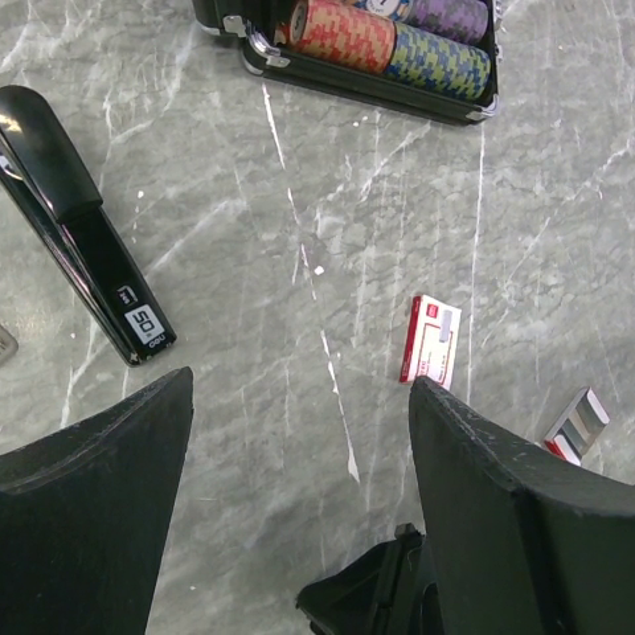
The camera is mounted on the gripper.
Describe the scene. A grey marbled surface is seen from above, with dark gripper fingers at the bottom of the view. A black stapler lies on the left, a small red and white box sits right of centre, and another small box is near the right edge. At the top is part of a black case holding rolls of colourful chips.
Distance of the stapler located at (72, 218) from the gripper fingertips, in cm? Roughly is fine. Digits only. 17
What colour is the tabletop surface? The surface is grey with white marbled veins.
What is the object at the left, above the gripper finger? It is a stapler.
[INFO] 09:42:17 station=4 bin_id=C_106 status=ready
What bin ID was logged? The logged bin ID is C_106.
